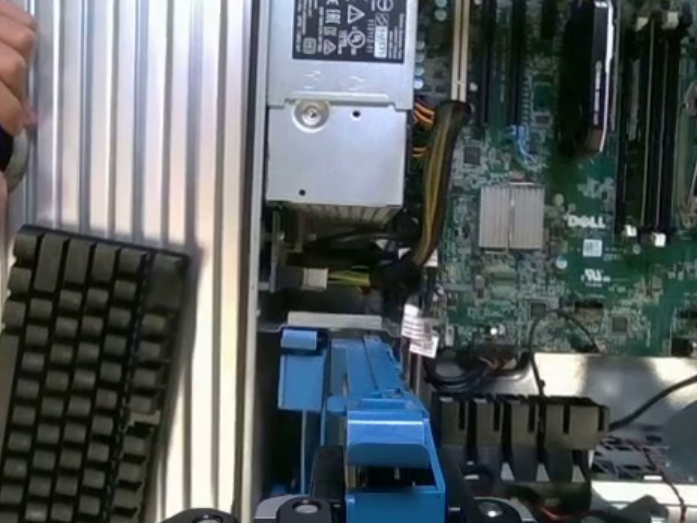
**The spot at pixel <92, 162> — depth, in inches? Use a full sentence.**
The spot at pixel <92, 162> lies at roughly 17.4 in from the camera.

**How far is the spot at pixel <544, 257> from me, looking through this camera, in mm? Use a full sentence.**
The camera sees the spot at pixel <544, 257> at a depth of 419 mm.

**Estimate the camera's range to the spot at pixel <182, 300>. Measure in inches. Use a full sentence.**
The spot at pixel <182, 300> appears at a camera distance of 16.7 in.

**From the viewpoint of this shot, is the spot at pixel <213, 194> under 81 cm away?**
yes

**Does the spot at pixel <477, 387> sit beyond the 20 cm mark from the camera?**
yes

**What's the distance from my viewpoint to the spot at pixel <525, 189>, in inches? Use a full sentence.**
The spot at pixel <525, 189> has a depth from the camera of 16.2 in.

